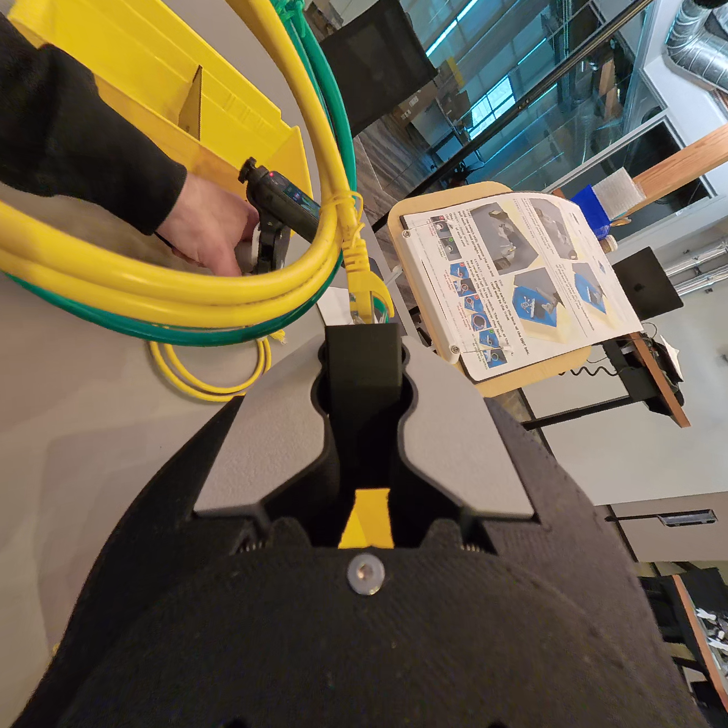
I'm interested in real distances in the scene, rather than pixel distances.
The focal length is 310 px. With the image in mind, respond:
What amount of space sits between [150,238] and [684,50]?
4.246m

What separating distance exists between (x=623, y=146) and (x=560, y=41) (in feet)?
7.105

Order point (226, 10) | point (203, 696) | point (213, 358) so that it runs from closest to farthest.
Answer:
point (203, 696) → point (213, 358) → point (226, 10)

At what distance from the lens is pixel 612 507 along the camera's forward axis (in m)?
4.029

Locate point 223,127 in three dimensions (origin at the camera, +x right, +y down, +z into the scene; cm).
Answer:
(-21.4, -36.1, 46.6)

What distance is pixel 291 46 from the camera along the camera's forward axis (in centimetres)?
8.8

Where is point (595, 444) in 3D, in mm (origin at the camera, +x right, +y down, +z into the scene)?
(2958, 1029, 3902)

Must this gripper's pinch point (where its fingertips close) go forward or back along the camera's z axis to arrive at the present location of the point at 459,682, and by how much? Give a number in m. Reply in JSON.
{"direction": "back", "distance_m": 0.104}

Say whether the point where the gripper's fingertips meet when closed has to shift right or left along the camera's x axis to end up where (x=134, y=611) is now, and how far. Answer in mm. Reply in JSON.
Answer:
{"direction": "left", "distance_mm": 36}

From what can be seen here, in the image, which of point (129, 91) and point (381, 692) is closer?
point (381, 692)

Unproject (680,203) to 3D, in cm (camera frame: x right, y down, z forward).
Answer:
(320.4, -162.0, 308.9)

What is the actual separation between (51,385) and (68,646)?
273mm

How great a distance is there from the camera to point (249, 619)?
1.74 inches

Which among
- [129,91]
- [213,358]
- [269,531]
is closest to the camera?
[269,531]

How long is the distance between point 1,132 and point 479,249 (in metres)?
0.505

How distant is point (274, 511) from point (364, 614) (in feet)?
0.089

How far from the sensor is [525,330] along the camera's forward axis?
457 mm

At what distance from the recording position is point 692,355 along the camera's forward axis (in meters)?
3.397

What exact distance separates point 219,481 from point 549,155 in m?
5.827

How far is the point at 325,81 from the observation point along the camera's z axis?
0.119 m

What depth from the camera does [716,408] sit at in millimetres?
3326

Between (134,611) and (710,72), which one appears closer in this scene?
(134,611)

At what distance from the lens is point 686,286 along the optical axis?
10.687ft

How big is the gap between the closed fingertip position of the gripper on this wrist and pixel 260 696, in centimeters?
11.8

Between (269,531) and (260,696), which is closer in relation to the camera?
(260,696)

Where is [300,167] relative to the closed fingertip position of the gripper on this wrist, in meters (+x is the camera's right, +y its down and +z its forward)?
(-0.096, -0.289, 0.321)

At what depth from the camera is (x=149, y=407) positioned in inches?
10.89
